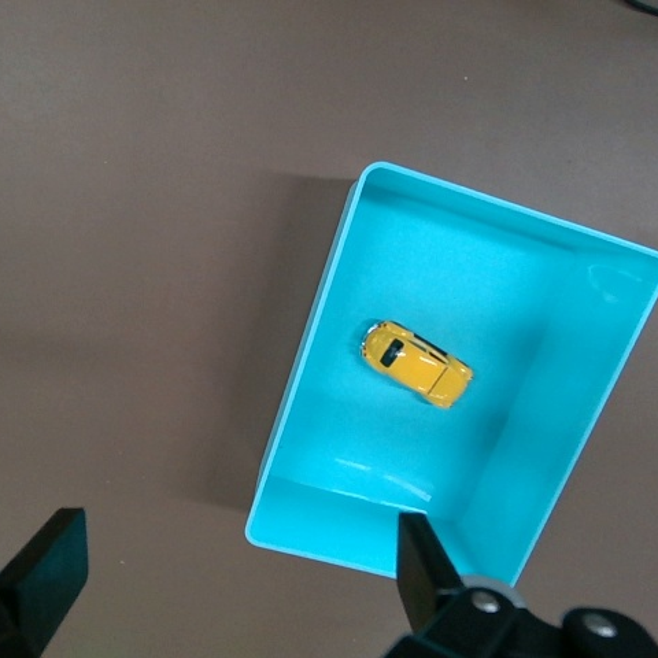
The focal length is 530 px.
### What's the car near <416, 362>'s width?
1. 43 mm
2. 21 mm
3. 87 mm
1

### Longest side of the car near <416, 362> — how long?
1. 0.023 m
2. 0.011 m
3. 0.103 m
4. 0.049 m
3

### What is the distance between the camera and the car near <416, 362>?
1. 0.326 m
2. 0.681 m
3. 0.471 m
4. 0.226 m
3

